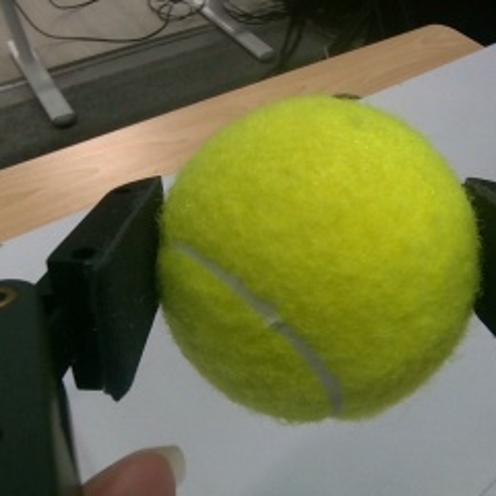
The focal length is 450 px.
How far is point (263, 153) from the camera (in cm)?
8.7
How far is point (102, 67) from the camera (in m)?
1.599
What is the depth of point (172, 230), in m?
0.095
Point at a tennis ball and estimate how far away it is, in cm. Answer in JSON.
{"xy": [317, 253], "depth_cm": 8.0}
